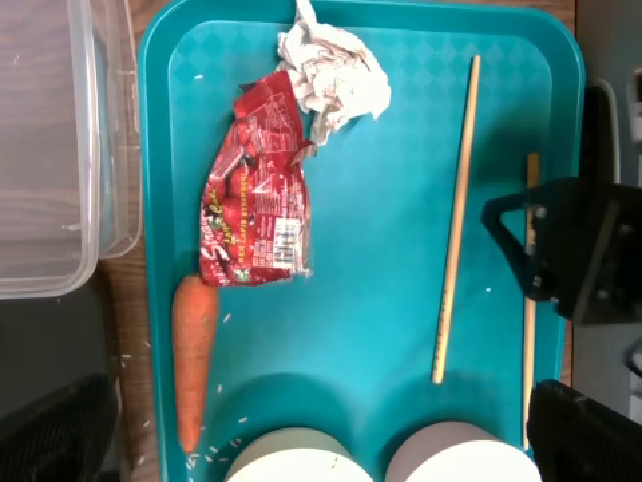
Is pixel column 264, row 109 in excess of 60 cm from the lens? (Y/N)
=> N
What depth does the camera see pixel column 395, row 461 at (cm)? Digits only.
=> 33.1
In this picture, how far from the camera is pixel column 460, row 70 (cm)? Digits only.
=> 30.8
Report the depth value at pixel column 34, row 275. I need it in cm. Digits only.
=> 19.6
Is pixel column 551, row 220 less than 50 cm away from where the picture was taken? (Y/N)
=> Y
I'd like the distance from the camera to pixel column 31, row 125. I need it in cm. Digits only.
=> 27.6
